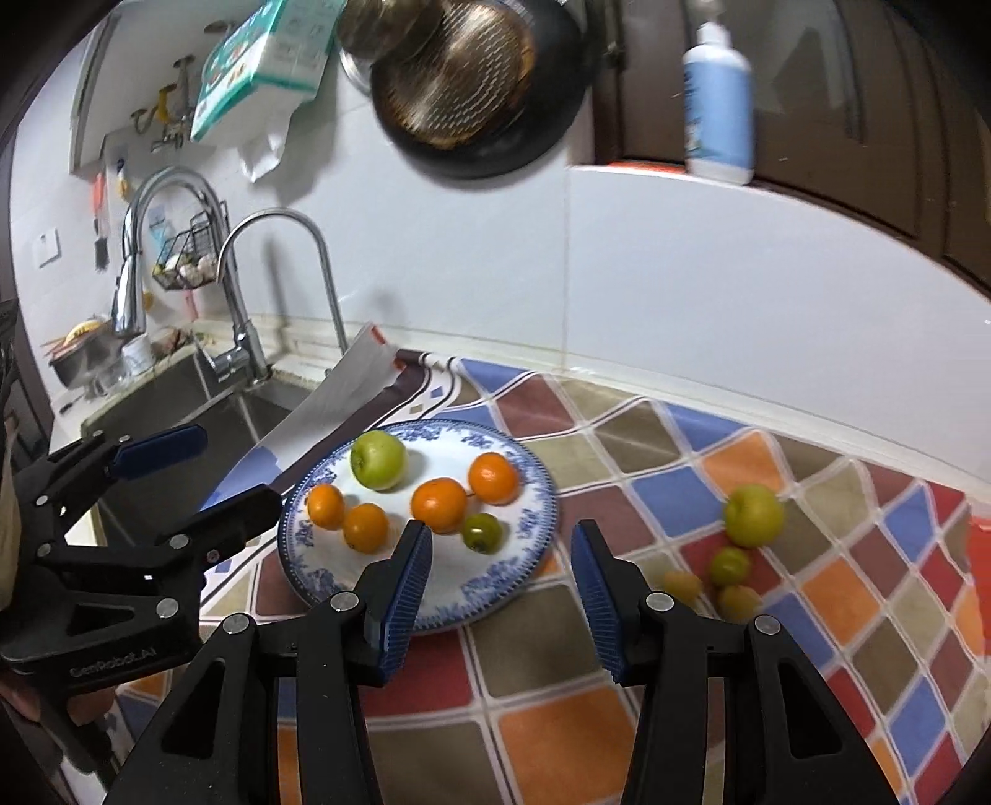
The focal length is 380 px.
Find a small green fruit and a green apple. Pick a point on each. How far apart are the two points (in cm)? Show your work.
Small green fruit: at (481, 532), depth ~ 24.7 cm
Green apple: at (378, 461), depth ~ 28.8 cm
Offset in the image plane ~ 9.4 cm
Depth offset = 28.8 - 24.7 = 4.1 cm
Straight-line distance = sqrt(offset in the image plane**2 + depth offset**2) = sqrt(9.4**2 + 4.1**2) = 10.3 cm
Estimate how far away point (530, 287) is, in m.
0.358
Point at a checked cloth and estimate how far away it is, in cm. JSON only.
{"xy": [566, 745], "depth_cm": 14.6}
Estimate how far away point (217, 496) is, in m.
0.319
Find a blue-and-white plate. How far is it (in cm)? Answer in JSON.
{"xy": [532, 526], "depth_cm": 26.3}
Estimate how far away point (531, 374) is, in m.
0.379
